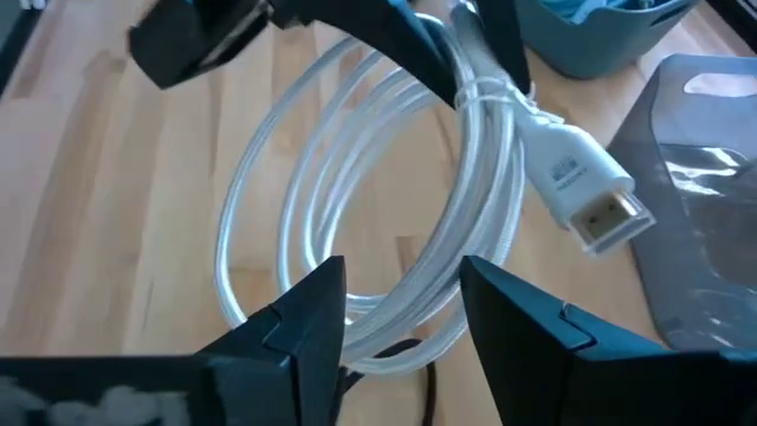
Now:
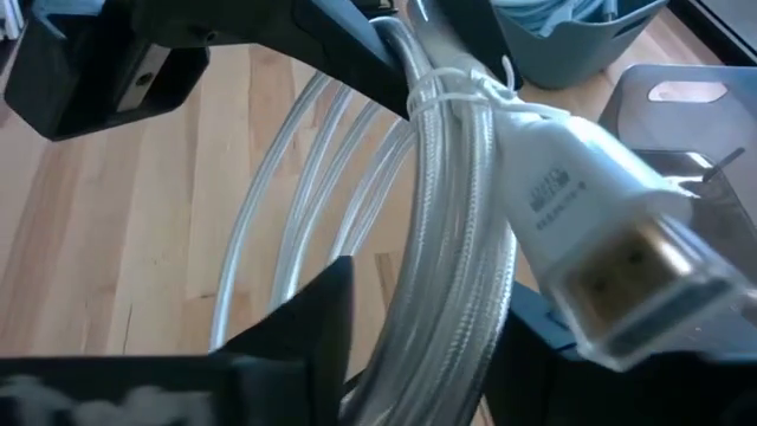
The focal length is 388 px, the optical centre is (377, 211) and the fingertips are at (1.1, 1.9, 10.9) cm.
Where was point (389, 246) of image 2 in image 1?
[411, 229]
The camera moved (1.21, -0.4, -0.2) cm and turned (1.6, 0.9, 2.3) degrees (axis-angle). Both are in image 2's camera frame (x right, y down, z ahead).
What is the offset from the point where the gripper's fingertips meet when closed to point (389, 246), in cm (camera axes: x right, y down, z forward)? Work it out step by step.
Same point in image 1: (411, 229)
Lens distortion: small
With the camera's turn undone = (411, 229) rotated by (-1.6, -0.9, -2.3) degrees = (406, 239)
Disparity in x = 406 - 389 = 17 px
Pixels from centre = 406 - 377 = 29 px
Depth = (focal length * move right - pixels from centre * move ahead) / disparity = (388 * 1.21 - 29 * (-0.2)) / 17 = (469.48 - (-5.8)) / 17 = 475.28 / 17 = 28.0 cm
Right of the camera = (x - centre x) * depth / focal length = (389 - 377) * 28.0 / 388 = 0.9 cm
Down from the camera = (y - centre y) * depth / focal length = (246 - 211) * 28.0 / 388 = 2.5 cm
Offset = (right, down, depth) - fingertips = (0.9, 2.5, 28.0) - (1.1, 1.9, 10.9) = (-0.2, 0.6, 17.1) cm
Between the fingers? no
